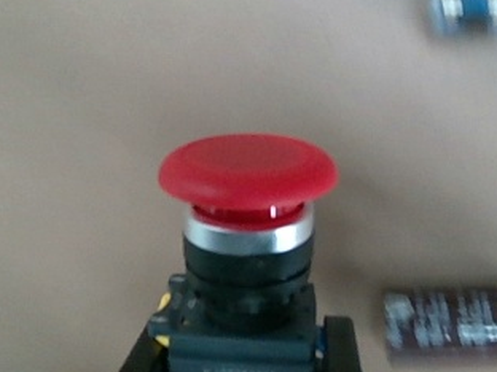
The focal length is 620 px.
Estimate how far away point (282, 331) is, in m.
0.13
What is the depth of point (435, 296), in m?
0.25
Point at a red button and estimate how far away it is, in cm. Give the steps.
Pixel: (242, 180)
Edge pixels: (160, 181), (335, 181)
Size in the image = 335 - 160 = 175 px
True size: about 3.9 cm
Distance from the camera = focal length * true size / size in the image = 620 * 3.9 / 175 = 13.8 cm
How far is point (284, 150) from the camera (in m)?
0.15
